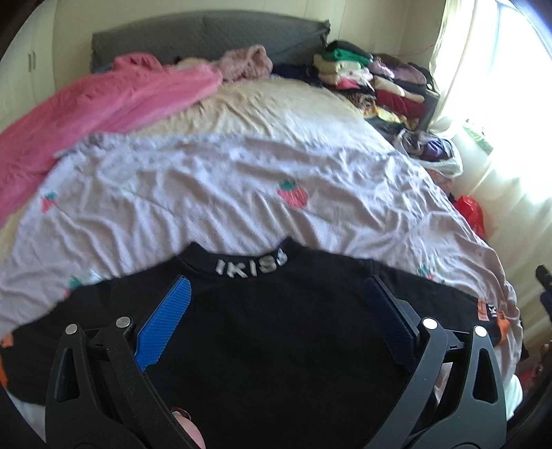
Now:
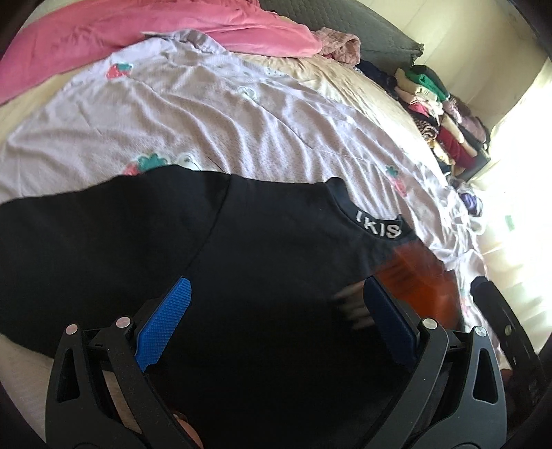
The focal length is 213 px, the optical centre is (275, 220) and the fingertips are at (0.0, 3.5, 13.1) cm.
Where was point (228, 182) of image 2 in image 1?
[109, 287]
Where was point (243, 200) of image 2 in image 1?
[120, 294]
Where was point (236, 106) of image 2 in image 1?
[119, 208]
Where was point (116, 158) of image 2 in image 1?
[58, 286]
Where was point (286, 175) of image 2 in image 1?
[156, 255]
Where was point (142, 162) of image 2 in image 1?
[70, 284]
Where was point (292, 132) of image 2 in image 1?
[161, 209]
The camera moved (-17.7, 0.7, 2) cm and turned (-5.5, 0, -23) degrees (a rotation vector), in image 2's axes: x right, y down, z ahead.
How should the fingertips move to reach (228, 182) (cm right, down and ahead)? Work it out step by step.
Match in image 1: (109, 287)
Lens distortion: too large to triangulate
Estimated depth ~ 17.8 cm
Right of the camera ~ -4.1 cm
Down from the camera ~ -3.2 cm
From the fingertips = (right, down, depth) - fingertips = (-4.1, -3.2, 17.8) - (0.0, 3.5, 13.1) = (-4.1, -6.7, 4.7) cm
Is that point where the fingertips would close? no
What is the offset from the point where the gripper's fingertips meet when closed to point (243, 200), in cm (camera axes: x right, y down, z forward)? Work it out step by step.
Match in image 1: (120, 294)
Lens distortion: too large to triangulate
Estimated depth ~ 17.8 cm
Right of the camera = (x - centre x) * depth / focal length = (243 - 275) * 17.8 / 213 = -2.7 cm
Down from the camera = (y - centre y) * depth / focal length = (200 - 220) * 17.8 / 213 = -1.7 cm
From the fingertips = (right, down, depth) - fingertips = (-2.7, -1.7, 17.8) - (0.0, 3.5, 13.1) = (-2.7, -5.2, 4.7) cm
Is that point where the fingertips would close? no
